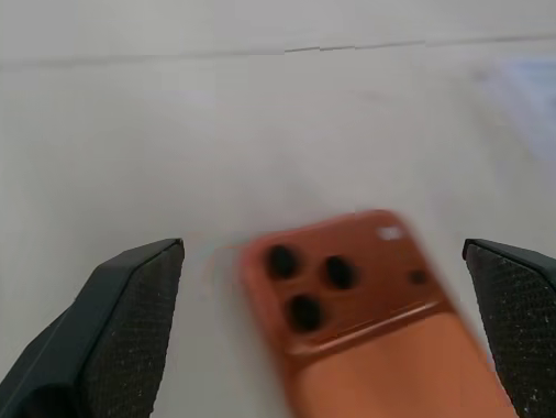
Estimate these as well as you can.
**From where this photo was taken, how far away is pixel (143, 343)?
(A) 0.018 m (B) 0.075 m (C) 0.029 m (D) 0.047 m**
(B)

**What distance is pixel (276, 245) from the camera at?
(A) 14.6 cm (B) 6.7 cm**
(A)

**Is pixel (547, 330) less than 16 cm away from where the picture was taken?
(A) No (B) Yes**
(B)

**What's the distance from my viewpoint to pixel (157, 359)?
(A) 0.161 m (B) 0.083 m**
(B)

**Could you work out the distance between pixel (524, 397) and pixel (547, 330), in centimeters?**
1.5 cm

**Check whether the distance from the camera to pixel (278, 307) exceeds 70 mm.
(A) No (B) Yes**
(B)

